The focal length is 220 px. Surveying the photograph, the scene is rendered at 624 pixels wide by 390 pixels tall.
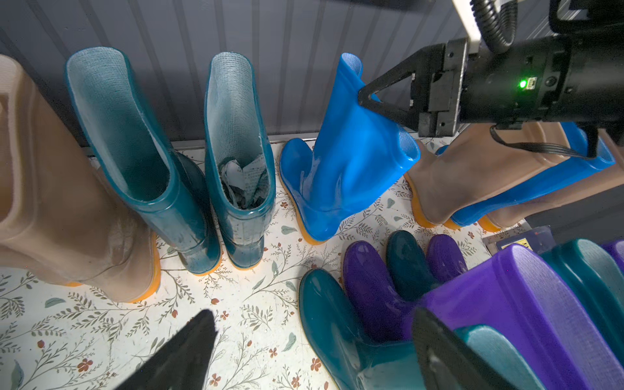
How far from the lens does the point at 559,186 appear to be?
335mm

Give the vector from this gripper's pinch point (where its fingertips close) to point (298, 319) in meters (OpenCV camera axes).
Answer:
(-0.022, 0.144, 0.267)

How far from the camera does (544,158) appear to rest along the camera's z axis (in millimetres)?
282

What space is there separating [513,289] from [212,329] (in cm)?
21.3

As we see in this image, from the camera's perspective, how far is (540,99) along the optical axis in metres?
0.155

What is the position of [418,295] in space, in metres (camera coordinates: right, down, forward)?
(0.177, 0.158, 0.363)

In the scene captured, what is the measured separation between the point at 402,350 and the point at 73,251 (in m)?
0.280

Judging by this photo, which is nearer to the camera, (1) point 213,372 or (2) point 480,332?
(2) point 480,332

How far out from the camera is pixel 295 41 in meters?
0.411

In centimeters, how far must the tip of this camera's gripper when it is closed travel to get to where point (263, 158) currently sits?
11.7

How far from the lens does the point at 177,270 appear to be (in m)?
0.358

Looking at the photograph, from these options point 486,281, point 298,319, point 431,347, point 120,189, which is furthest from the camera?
point 298,319

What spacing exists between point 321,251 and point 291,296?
9.5cm

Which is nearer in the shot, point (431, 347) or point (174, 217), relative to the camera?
point (431, 347)

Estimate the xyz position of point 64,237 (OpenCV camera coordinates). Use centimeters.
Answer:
(-17.9, 2.9, 15.7)

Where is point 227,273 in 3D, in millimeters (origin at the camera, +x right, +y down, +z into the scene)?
(-143, 127, 372)

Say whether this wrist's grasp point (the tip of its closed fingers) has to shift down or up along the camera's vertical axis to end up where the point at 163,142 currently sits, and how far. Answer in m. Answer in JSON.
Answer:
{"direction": "up", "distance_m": 0.087}

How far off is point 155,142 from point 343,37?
1.339 feet

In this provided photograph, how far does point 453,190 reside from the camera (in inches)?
16.63

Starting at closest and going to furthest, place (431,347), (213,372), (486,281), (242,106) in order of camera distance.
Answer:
(431,347) → (486,281) → (242,106) → (213,372)

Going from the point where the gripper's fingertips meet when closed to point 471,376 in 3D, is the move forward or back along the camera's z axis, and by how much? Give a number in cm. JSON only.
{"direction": "back", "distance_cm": 3.4}

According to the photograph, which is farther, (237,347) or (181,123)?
(181,123)

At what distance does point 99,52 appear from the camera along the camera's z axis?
0.192m

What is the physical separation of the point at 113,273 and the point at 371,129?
32.2cm

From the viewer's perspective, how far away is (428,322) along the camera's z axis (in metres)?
0.082

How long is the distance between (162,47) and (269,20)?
0.597 ft

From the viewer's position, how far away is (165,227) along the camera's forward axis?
0.572ft
